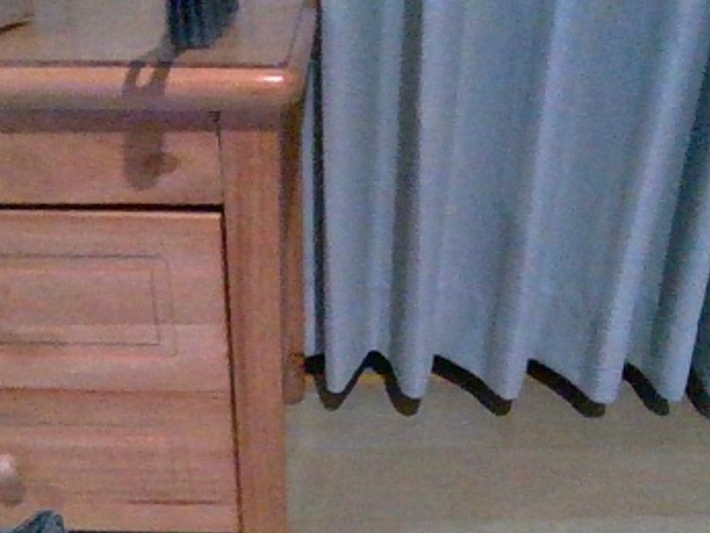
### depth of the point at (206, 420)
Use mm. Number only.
644

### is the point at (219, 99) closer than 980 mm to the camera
yes

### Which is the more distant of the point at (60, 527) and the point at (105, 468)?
point at (105, 468)

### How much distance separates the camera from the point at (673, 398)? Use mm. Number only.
1027

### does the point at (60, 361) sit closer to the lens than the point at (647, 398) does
yes

